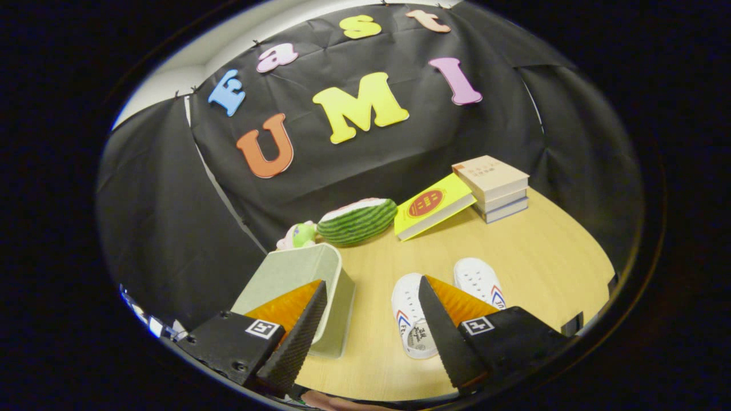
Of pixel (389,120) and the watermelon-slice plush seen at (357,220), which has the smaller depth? watermelon-slice plush seen at (357,220)
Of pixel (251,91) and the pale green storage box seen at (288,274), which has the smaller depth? pale green storage box seen at (288,274)
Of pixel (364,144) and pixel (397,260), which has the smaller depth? pixel (397,260)
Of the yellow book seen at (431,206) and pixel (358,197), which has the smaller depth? yellow book seen at (431,206)
